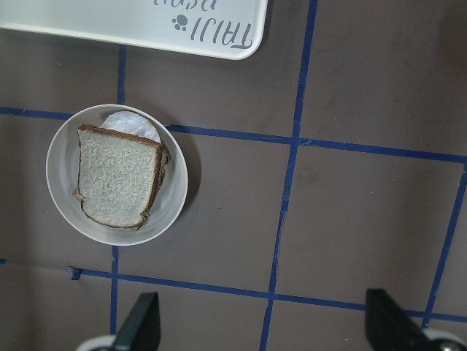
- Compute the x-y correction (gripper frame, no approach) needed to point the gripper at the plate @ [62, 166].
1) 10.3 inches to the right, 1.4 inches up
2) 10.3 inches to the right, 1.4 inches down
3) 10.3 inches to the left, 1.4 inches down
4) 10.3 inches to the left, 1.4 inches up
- 4) 10.3 inches to the left, 1.4 inches up
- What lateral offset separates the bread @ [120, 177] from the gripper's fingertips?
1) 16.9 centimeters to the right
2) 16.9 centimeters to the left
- 2) 16.9 centimeters to the left
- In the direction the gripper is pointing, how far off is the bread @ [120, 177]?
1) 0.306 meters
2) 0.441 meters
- 1) 0.306 meters
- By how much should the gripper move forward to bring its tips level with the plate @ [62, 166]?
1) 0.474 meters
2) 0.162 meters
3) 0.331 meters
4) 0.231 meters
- 3) 0.331 meters
